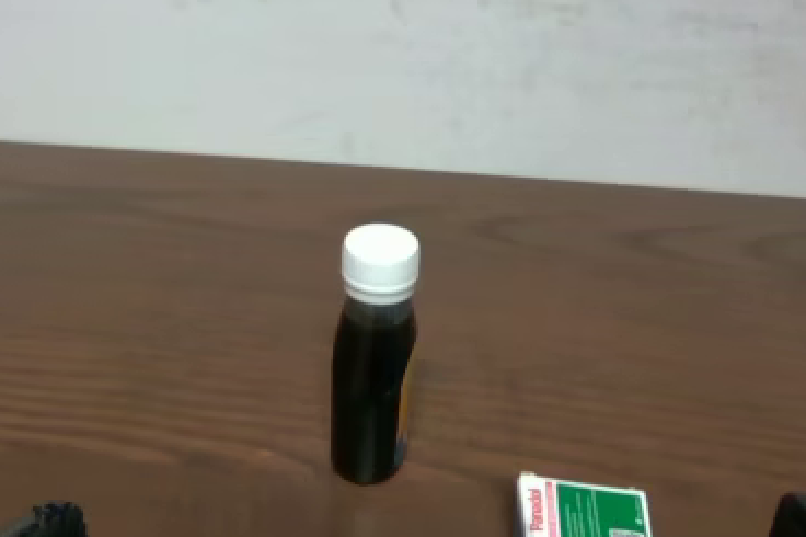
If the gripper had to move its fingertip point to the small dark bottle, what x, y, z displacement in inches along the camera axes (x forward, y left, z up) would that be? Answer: 7.3, 0.5, 0.5
